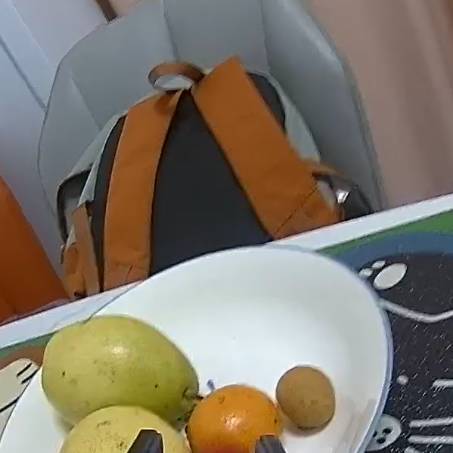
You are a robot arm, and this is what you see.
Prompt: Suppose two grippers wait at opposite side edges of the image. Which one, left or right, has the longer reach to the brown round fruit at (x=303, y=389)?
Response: left

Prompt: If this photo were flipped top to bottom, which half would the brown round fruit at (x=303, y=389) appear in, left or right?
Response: right

